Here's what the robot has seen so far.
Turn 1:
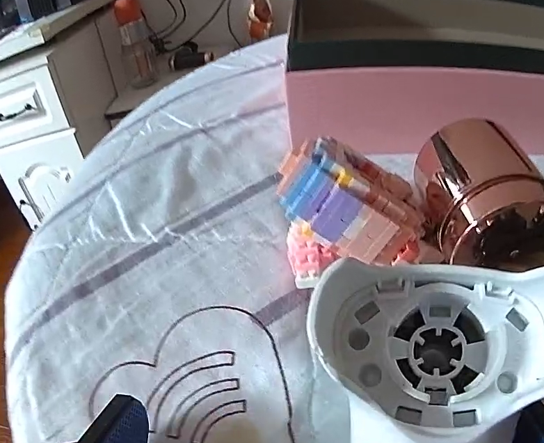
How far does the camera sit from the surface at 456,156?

The scene depth at the surface at 456,156 is 13.4 cm.

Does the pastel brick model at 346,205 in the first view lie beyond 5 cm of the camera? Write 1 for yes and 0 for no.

1

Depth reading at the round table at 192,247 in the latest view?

Relative to the camera, the round table at 192,247 in the latest view sits at a depth of 16.5 cm.

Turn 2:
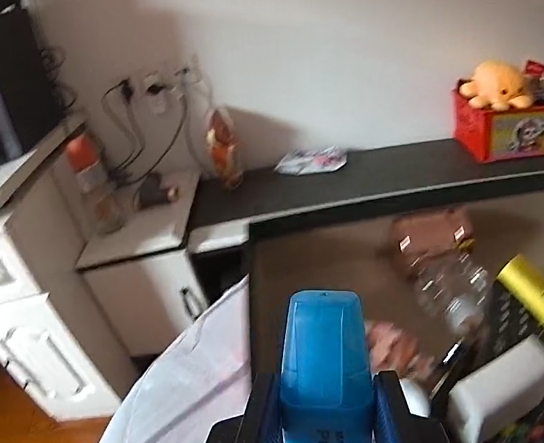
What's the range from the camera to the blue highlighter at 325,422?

From where the picture was taken, the blue highlighter at 325,422 is about 9.6 cm away.

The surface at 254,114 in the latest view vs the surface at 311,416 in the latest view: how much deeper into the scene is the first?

The additional distance from the camera to the surface at 254,114 in the latest view, beyond the surface at 311,416 in the latest view, is 111.8 cm.

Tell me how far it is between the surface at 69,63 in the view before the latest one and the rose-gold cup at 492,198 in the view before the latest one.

The 3D distance between the surface at 69,63 in the view before the latest one and the rose-gold cup at 492,198 in the view before the latest one comes to 99.4 cm.

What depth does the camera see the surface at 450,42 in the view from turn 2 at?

The camera is separated from the surface at 450,42 in the view from turn 2 by 110.2 cm.

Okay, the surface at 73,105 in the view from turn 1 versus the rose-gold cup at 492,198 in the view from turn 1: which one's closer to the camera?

Of the surface at 73,105 in the view from turn 1 and the rose-gold cup at 492,198 in the view from turn 1, the lower depth value goes to the rose-gold cup at 492,198 in the view from turn 1.

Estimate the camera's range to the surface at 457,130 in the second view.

The estimated depth of the surface at 457,130 in the second view from the camera is 121.0 cm.

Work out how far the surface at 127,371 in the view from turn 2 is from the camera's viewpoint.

The surface at 127,371 in the view from turn 2 sits 113.9 cm from the camera.

